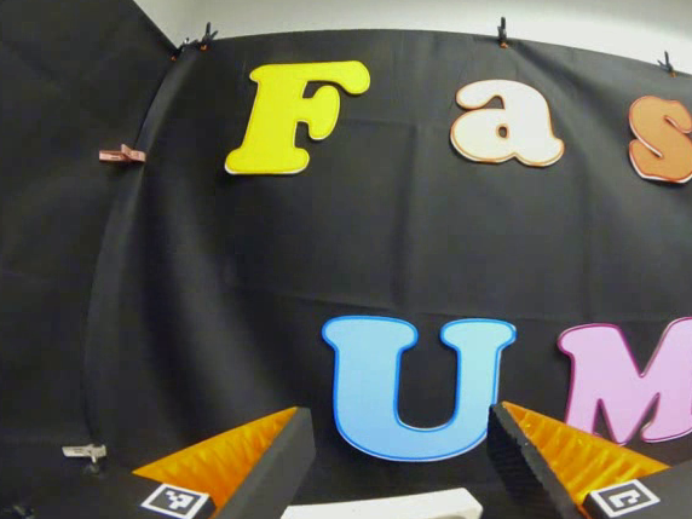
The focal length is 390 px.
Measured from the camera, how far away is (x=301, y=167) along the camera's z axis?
0.760 meters

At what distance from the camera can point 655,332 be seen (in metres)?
0.545

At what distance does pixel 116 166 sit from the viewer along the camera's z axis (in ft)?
2.482

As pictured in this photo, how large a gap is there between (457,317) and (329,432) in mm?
331

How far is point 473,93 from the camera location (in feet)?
2.408

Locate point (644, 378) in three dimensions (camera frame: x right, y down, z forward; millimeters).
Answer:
(542, 268, 531)

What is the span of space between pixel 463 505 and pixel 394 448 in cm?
30.8

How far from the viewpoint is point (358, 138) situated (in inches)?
29.60

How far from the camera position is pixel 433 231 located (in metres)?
0.687

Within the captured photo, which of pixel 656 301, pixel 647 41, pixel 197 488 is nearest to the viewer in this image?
pixel 197 488

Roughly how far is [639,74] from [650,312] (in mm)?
682

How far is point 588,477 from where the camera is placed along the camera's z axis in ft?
0.245

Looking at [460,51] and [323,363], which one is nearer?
[323,363]

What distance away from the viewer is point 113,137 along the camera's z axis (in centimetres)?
73.2

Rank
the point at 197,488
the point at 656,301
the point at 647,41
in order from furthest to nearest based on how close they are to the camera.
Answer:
the point at 647,41
the point at 656,301
the point at 197,488

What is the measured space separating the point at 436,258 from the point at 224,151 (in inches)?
20.66

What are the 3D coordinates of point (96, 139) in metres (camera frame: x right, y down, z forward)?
(-0.559, -0.280, 0.684)

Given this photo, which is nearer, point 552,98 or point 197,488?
point 197,488

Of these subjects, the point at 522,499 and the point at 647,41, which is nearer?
the point at 522,499

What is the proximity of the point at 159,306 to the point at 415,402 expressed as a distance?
1.763 feet

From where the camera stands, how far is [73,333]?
641 mm

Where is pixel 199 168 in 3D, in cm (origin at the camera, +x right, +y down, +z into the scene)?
(-33.3, -22.2, 79.9)

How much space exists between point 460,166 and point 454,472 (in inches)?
25.79
